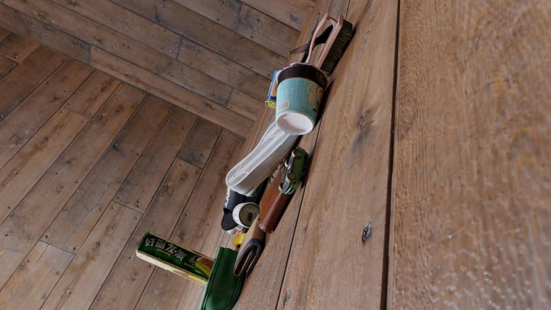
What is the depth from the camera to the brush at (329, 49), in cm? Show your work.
Edge pixels: (343, 16), (315, 67)
Physical span across the line of sight ≈ 12.7 cm
Span in the image = √((343 - 315)² + (67 - 16)²) = 58 px
Focal length ≈ 390 px
Depth = focal length × physical span / span in the image = 390 × 12.7 / 58 = 85.4 cm
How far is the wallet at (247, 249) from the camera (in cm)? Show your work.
Edge pixels: (259, 215), (239, 276)
Physical span across the line of sight ≈ 13.1 cm
Span in the image = √((259 - 239)² + (276 - 215)²) = 64 px
Depth = focal length × physical span / span in the image = 390 × 13.1 / 64 = 79.8 cm
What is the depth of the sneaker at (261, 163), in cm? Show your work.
Edge pixels: (285, 132), (233, 191)
Physical span across the line of sight ≈ 18.5 cm
Span in the image = √((285 - 233)² + (191 - 132)²) = 79 px
Depth = focal length × physical span / span in the image = 390 × 18.5 / 79 = 91.3 cm
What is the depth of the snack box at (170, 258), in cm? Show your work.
Edge pixels: (139, 242), (210, 273)
Physical span across the line of sight ≈ 20.5 cm
Span in the image = √((210 - 139)² + (273 - 242)²) = 77 px
Depth = focal length × physical span / span in the image = 390 × 20.5 / 77 = 103.8 cm
